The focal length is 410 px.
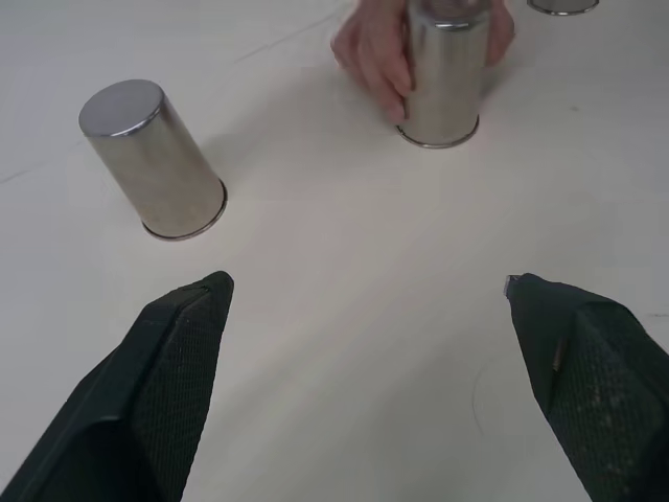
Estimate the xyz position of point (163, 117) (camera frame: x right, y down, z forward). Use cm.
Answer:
(-9.0, -7.1, 21.7)

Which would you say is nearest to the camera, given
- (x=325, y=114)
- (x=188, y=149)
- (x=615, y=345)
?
(x=615, y=345)

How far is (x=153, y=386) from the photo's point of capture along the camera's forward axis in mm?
61

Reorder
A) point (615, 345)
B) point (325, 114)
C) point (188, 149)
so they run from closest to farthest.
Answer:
point (615, 345) → point (188, 149) → point (325, 114)

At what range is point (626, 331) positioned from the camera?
0.216 ft

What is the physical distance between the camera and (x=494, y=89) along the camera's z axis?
302 mm

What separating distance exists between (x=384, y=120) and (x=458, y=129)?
0.054 m

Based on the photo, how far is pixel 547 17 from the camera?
344 mm

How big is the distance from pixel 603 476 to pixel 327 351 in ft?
0.512

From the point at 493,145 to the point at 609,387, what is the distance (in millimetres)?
240

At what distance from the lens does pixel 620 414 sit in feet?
0.201

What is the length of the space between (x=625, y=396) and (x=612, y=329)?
0.035ft

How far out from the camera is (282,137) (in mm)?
304

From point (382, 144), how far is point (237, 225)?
4.47 inches

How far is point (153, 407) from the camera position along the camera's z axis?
0.061m

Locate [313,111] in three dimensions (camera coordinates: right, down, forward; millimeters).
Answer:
(-16, -108, 315)

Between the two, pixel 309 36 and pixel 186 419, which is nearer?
pixel 186 419

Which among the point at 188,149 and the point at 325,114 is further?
the point at 325,114

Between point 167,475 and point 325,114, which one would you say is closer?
point 167,475

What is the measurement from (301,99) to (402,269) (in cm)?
17.0

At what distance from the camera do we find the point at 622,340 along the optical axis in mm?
64

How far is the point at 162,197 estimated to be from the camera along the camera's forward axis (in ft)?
0.794

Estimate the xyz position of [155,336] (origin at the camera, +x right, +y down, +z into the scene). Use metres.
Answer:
(-0.029, 0.014, 0.067)
